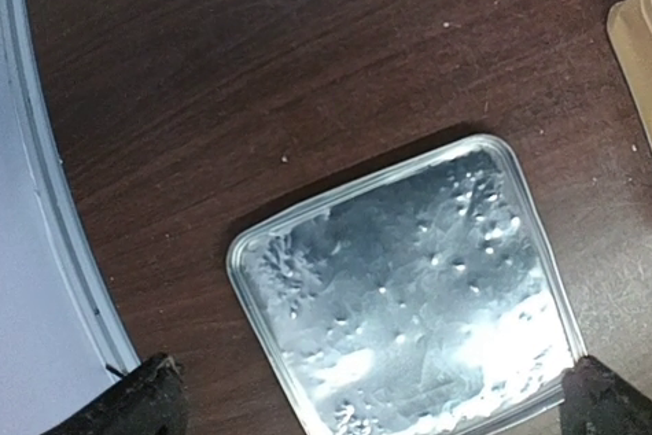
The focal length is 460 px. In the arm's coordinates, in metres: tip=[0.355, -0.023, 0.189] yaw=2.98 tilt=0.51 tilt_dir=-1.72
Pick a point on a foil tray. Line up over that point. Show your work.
Foil tray: at (404, 299)
Where the gripper would land: (373, 265)
Offset right in the image ≈ 0.019 m
Offset up in the image ≈ -0.021 m
Image right, in the arm's axes = (cos(yaw), sin(yaw)) = (cos(2.98), sin(2.98)) = (-0.987, 0.161)
Image up, in the arm's axes = (-sin(yaw), cos(yaw)) = (-0.161, -0.987)
Move = offset right × image right + offset up × image up = 0.019 × (-0.987, 0.161) + (-0.021) × (-0.161, -0.987) = (-0.015, 0.024) m
New position = tip + move = (0.355, -0.023) + (-0.015, 0.024) = (0.340, 0.001) m
Distance to move = √((-0.015)² + 0.024²) = 0.028 m
Lined up to begin with (within 0.02 m)? 0.028 ≥ 0.02, so no
